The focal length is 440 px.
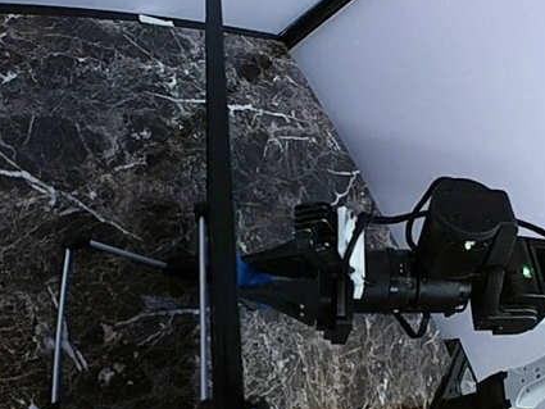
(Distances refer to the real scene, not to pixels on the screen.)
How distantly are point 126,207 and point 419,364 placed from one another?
542 mm

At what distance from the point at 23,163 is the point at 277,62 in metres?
0.544

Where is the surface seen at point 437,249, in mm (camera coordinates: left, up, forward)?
(-124, -34, 314)

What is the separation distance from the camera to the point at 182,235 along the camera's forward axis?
433 millimetres

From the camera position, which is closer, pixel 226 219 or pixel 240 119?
pixel 226 219

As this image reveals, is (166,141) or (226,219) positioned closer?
(226,219)

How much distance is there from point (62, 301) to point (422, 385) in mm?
579

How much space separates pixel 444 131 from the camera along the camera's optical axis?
789 millimetres

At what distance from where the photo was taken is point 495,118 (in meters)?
0.730

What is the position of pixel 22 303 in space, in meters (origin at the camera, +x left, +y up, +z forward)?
(0.183, -0.076, 0.284)

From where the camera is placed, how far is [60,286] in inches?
12.35

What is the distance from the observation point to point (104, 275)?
0.349m

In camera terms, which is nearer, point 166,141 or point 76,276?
point 76,276

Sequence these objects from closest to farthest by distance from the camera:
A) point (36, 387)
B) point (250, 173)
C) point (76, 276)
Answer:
point (36, 387) < point (76, 276) < point (250, 173)

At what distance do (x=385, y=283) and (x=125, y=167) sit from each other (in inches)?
10.49

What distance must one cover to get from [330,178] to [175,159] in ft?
1.032

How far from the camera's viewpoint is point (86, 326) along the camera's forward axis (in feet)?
1.036

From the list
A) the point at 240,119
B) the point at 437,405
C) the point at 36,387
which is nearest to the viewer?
the point at 36,387

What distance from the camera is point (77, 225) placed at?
1.146 ft

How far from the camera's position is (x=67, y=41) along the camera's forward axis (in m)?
0.423

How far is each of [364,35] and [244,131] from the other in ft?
1.330

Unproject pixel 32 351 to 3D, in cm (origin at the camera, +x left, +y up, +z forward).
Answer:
(17.1, -11.0, 27.5)

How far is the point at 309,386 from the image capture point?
46.9cm
